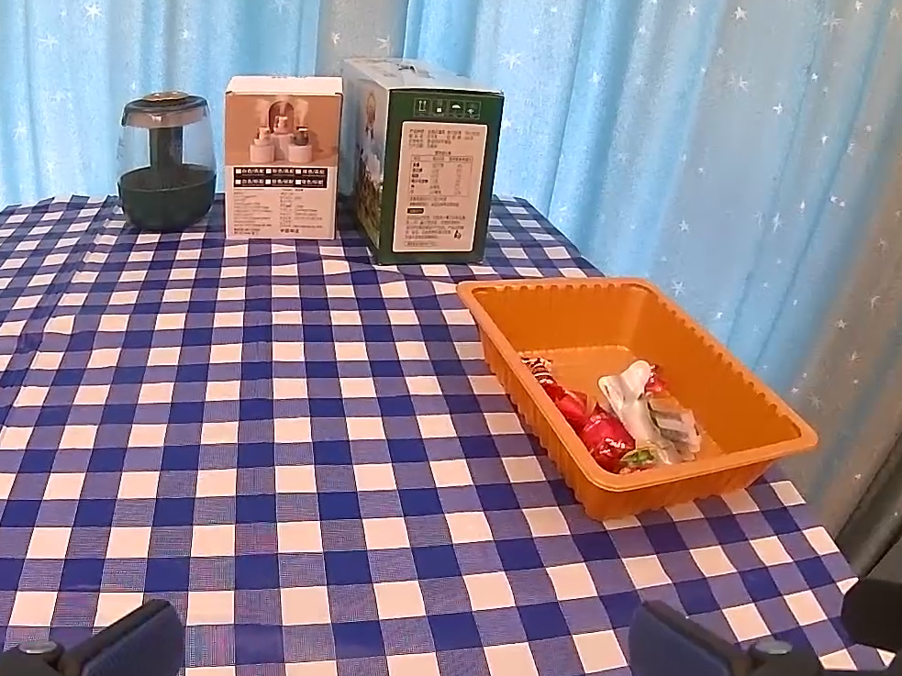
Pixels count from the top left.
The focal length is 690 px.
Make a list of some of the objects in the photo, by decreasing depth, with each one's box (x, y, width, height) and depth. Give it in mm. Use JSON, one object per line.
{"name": "dark green humidifier", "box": [118, 92, 99, 140], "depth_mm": 757}
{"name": "white and brown box", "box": [224, 76, 118, 163], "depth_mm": 704}
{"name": "dark green box", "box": [340, 59, 164, 204], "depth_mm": 661}
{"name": "orange plastic tray", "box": [458, 279, 359, 241], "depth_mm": 634}
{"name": "red wrapped candy", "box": [555, 391, 36, 44], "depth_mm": 514}
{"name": "red wrapped candy", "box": [579, 406, 58, 66], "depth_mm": 450}

